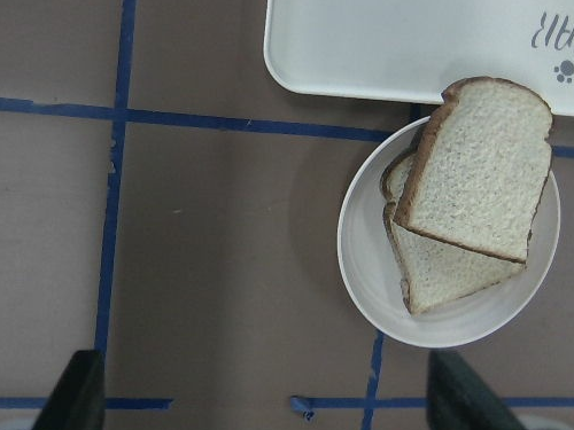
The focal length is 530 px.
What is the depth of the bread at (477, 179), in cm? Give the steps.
Real span ≈ 13.3 cm
Edges: (457, 244), (508, 82)
Apparent span = √((508 - 457)² + (244 - 82)²) = 170 px
Depth = focal length · real span / apparent span = 530 · 13.3 / 170 = 41.5 cm
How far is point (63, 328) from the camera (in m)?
0.429
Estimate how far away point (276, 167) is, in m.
0.436
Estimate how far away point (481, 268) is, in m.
0.455
